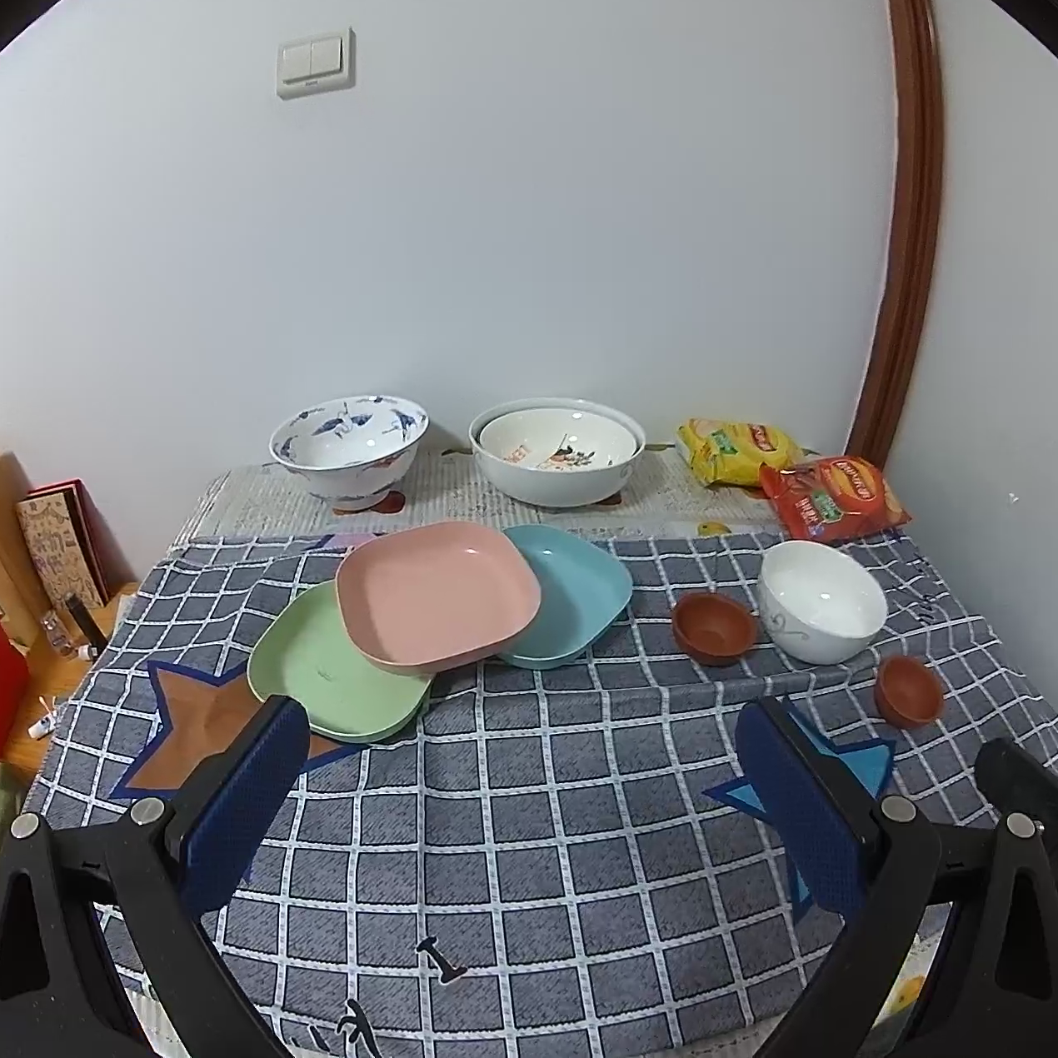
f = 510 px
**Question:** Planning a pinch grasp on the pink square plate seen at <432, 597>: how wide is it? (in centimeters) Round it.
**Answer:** ~14 centimeters

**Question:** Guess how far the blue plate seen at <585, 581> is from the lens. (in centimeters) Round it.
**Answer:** ~45 centimeters

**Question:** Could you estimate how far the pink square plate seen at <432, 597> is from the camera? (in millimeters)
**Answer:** ~398 millimeters

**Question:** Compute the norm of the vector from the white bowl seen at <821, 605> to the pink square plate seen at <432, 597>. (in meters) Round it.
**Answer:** ~0.34 meters

